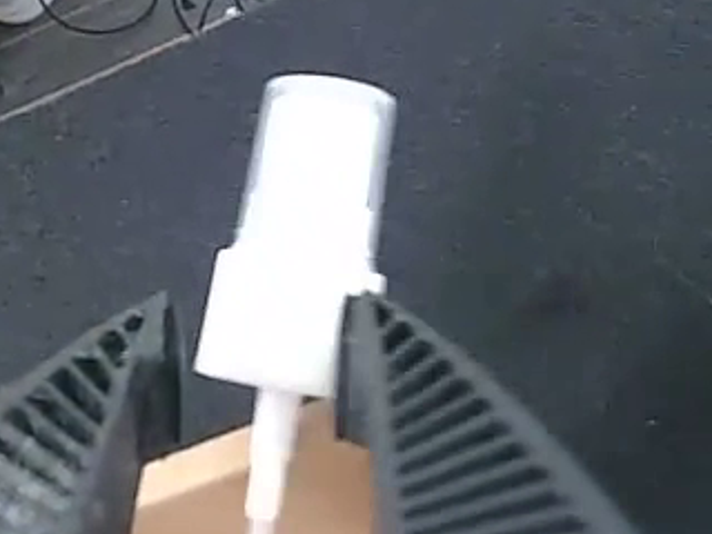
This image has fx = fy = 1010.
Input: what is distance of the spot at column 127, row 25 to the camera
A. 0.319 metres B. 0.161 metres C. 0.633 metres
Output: C
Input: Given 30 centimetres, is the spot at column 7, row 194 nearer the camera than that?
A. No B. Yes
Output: B
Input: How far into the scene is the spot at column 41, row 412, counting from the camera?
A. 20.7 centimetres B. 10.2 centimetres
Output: B
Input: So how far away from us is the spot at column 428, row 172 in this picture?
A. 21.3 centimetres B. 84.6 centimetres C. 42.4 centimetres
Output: A
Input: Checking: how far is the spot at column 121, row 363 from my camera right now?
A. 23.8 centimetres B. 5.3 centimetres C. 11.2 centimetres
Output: C
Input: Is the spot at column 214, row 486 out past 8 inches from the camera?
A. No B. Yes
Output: A
